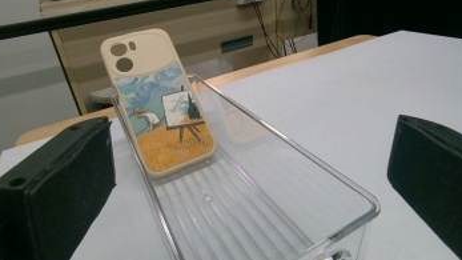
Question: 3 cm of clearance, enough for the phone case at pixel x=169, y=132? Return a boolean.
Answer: False

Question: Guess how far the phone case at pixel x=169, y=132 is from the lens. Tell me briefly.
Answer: Depth: 29.8 cm.

